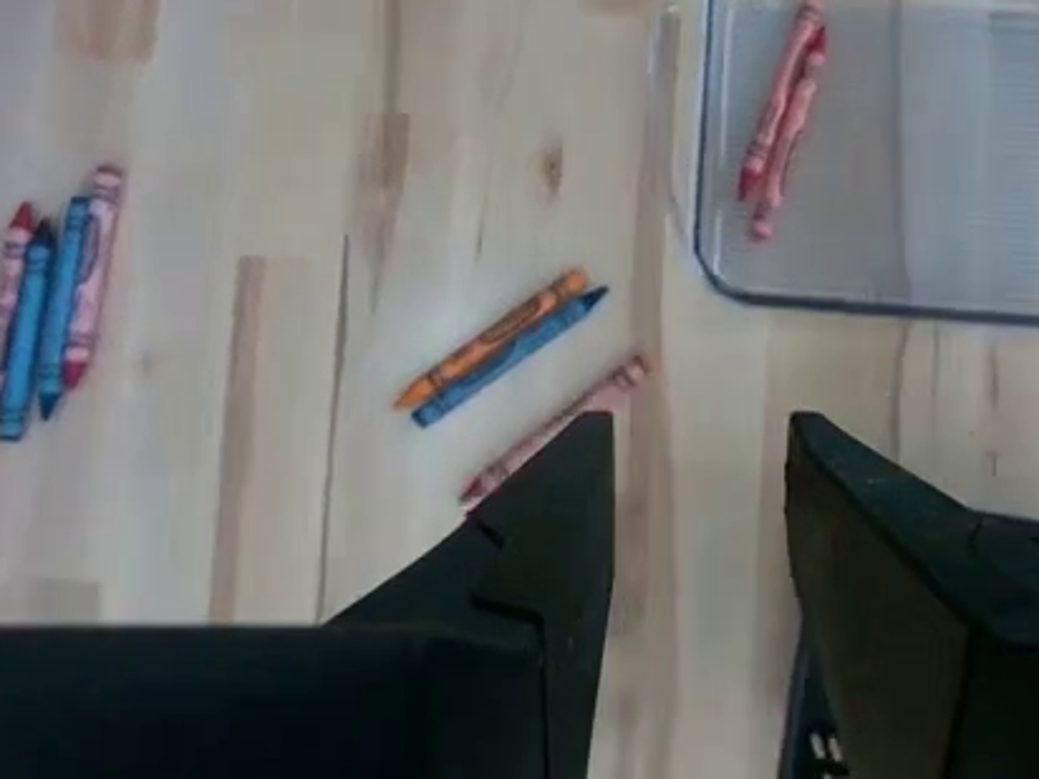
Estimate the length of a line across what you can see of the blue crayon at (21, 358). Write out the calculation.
Physical size ≈ 8.9 cm
Opposite edges: (9, 439), (43, 222)
Size in pixels = √((43 - 9)² + (439 - 222)²) = 220 px
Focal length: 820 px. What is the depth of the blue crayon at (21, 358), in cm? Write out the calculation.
Distance = focal length × physical size / size in pixels = 820 × 8.9 / 220 = 33.2 cm
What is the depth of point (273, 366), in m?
0.333
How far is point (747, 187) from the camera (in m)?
0.336
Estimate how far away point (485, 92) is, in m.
0.340
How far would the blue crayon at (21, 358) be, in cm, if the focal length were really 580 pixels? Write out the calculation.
Distance = focal length × physical size / size in pixels = 580 × 8.9 / 220 = 23.5 cm
